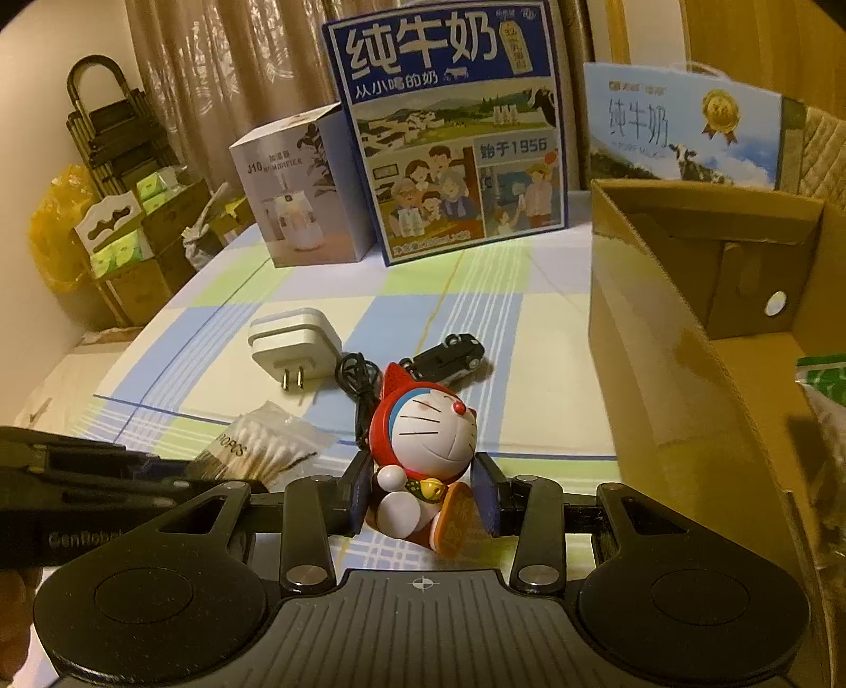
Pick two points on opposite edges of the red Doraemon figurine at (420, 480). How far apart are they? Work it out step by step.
True size: about 5.7 cm
Opposite edges: (418, 543), (425, 382)
Size in pixels = sqrt((425 - 418)^2 + (543 - 382)^2) = 161 px
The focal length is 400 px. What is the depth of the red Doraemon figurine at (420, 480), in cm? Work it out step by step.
Distance from the camera = focal length * true size / size in pixels = 400 * 5.7 / 161 = 14.2 cm
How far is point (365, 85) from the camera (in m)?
0.30
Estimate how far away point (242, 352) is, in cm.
36.7
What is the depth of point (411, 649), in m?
0.04
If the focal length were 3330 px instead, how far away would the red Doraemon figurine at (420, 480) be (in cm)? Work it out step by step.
Distance from the camera = focal length * true size / size in pixels = 3330 * 5.7 / 161 = 117.9 cm
